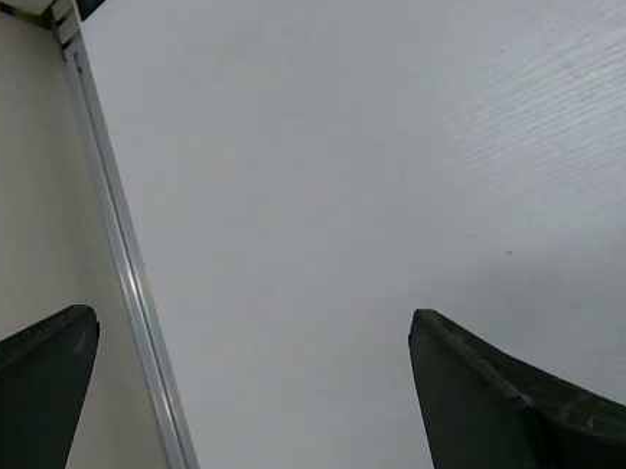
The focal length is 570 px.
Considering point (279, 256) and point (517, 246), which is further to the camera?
point (279, 256)

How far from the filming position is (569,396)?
0.089m

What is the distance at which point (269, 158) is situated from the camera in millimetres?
446

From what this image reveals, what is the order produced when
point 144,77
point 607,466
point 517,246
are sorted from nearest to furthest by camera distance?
point 607,466
point 517,246
point 144,77

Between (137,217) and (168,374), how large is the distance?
0.501 feet

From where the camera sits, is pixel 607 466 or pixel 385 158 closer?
pixel 607 466

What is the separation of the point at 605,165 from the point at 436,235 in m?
0.104

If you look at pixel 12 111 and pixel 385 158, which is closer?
pixel 385 158

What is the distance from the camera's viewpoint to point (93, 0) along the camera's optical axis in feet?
1.837

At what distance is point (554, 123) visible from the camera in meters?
0.346

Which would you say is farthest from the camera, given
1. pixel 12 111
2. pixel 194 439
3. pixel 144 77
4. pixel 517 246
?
pixel 12 111

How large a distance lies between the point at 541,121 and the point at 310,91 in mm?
164

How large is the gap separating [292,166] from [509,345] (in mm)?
199

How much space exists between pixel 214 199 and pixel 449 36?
0.219 metres

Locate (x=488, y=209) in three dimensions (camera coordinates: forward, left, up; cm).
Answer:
(36.3, -10.9, 1.5)

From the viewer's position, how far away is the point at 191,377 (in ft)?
1.585

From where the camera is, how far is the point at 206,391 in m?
0.474

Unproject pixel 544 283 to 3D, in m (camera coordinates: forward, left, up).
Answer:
(0.346, -0.137, -0.029)

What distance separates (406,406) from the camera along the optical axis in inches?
15.21

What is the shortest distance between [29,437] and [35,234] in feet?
1.567

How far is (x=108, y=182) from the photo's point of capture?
56.5 cm

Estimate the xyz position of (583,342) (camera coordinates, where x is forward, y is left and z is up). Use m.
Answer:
(0.334, -0.155, -0.063)

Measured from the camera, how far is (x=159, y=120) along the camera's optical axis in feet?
1.666
